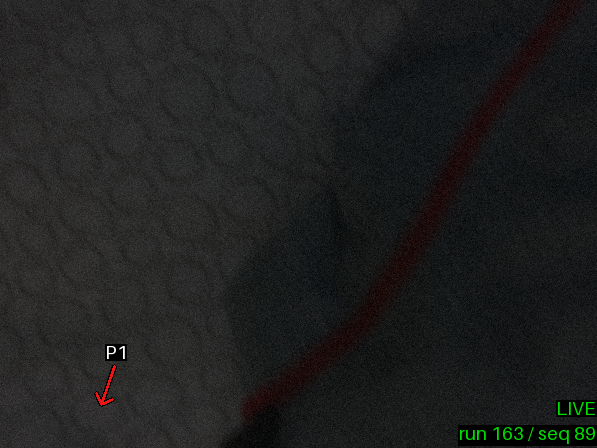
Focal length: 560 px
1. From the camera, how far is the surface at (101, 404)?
~7.6 inches.
